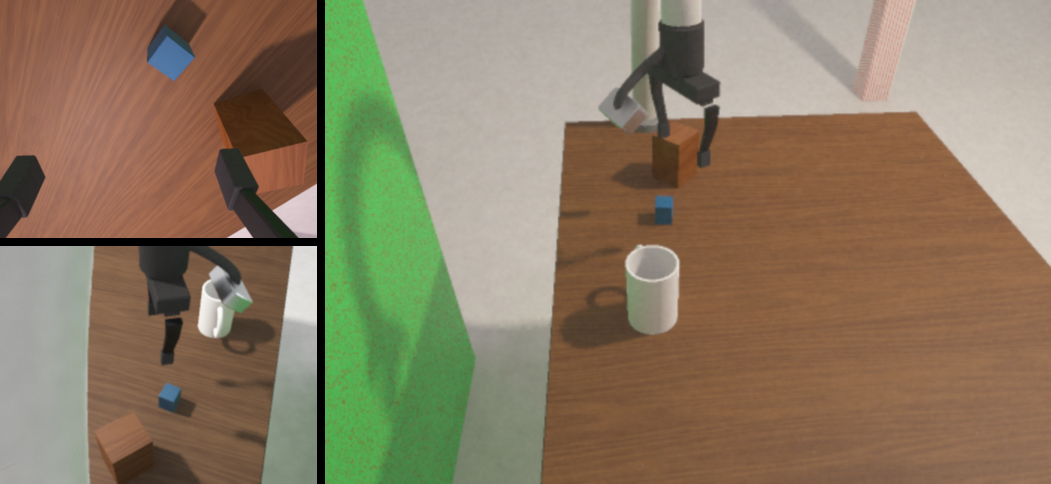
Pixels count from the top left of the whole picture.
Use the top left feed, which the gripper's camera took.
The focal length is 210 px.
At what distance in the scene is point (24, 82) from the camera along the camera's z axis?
0.24 meters

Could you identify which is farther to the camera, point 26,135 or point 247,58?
point 26,135

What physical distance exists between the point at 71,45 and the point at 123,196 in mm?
275

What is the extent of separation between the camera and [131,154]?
1.047 ft

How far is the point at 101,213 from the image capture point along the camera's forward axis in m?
0.42

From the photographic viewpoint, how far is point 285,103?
275 mm

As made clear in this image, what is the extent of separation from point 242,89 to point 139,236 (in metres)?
0.40

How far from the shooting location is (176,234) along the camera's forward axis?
0.48 meters

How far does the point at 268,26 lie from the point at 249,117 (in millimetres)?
91

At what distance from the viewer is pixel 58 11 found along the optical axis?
200mm

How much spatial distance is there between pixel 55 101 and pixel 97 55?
8.3 centimetres

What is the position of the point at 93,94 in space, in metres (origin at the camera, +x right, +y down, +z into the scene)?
(-0.079, -0.029, 0.255)

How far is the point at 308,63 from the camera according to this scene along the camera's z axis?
24.4cm

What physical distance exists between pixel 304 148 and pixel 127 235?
0.42 m

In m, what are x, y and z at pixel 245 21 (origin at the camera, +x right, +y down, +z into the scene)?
(0.084, -0.094, 0.215)

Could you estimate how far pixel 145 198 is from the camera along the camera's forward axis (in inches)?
15.35

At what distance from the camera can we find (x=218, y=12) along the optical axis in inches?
8.21

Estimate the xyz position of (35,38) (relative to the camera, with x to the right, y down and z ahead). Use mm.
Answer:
(-126, -81, 214)

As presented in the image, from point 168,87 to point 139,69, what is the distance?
1.57 inches
